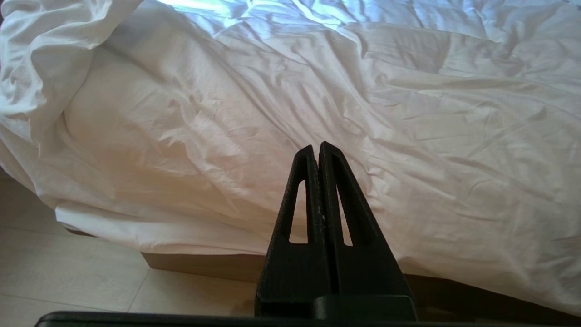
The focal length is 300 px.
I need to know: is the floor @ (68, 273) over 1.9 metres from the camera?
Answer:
No.
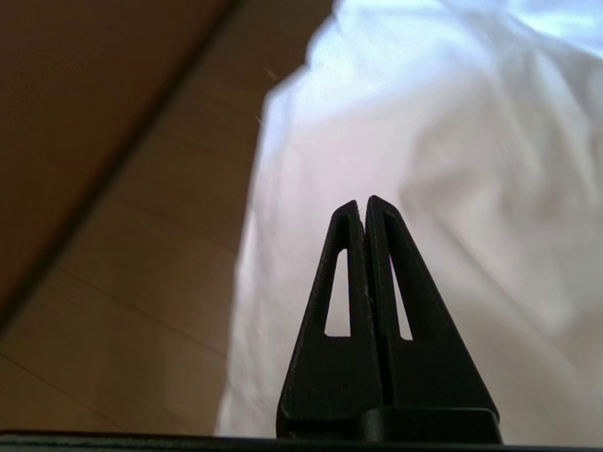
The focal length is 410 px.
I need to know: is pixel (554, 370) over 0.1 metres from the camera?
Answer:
Yes.
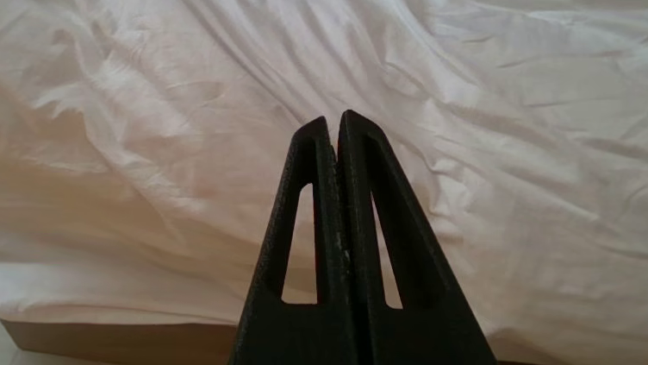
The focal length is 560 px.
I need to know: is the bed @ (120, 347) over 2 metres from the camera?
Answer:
No.
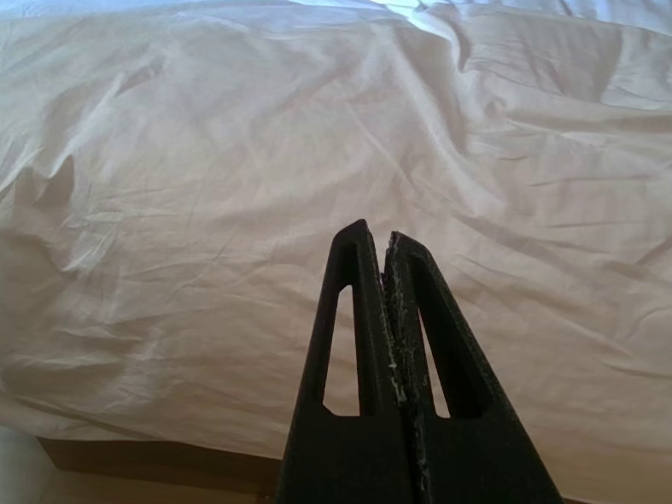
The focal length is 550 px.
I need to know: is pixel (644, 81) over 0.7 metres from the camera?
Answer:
No.
